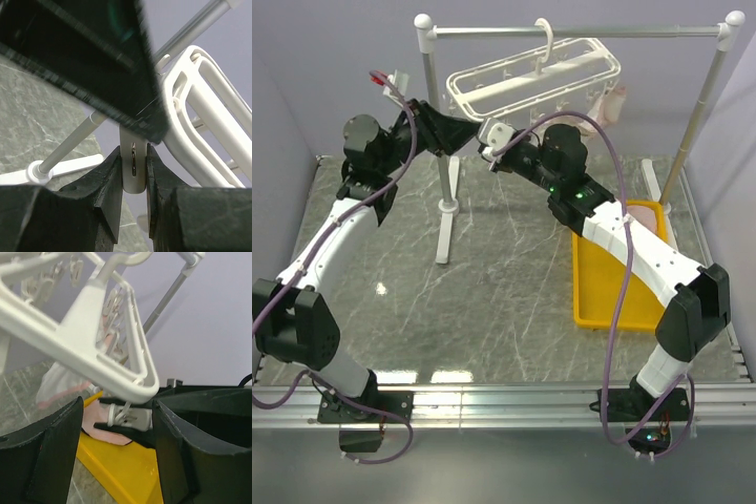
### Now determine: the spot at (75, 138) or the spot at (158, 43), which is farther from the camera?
The spot at (158, 43)

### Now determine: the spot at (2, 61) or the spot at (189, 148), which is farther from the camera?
The spot at (2, 61)

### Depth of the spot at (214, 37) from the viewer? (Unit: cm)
Approximately 43.7 centimeters

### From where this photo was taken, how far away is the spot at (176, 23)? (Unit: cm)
Approximately 48.8 centimeters

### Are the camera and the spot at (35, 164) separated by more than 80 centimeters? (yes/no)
No

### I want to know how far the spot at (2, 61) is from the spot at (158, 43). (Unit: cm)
Approximately 44.3 centimeters

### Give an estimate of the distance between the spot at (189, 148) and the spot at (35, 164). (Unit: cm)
Approximately 43.7 centimeters

